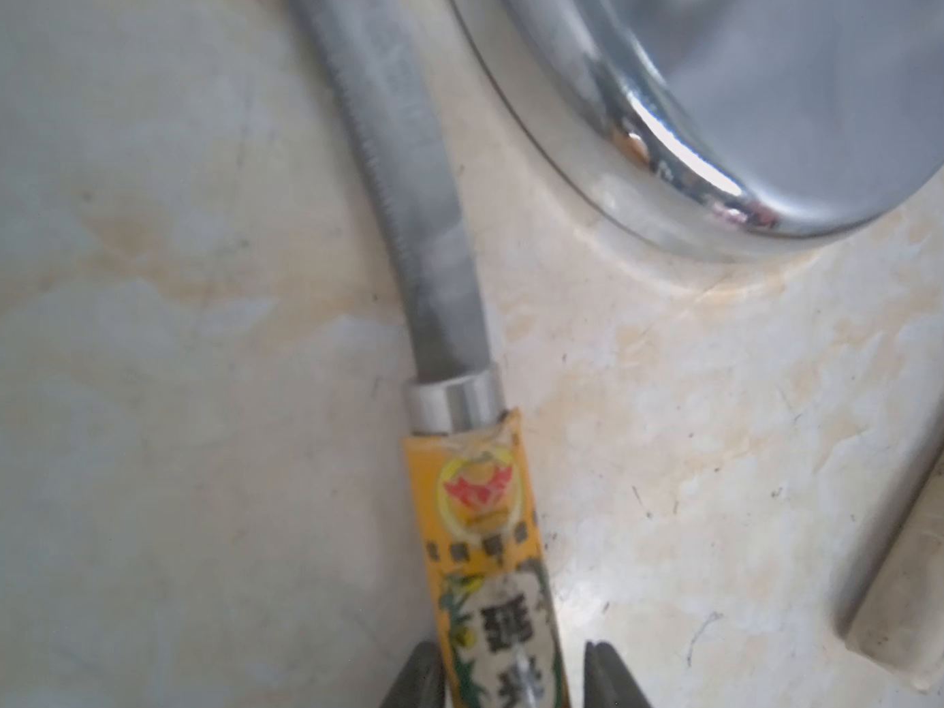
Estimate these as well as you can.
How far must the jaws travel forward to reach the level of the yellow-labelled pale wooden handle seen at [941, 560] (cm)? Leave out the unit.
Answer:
3.9
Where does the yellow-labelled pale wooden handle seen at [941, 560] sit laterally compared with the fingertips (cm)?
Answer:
right: 13.2
